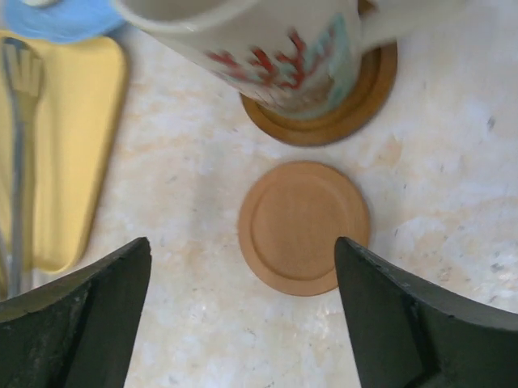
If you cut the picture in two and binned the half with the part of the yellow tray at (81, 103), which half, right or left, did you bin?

Left.

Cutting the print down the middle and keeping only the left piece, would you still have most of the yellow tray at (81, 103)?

Yes.

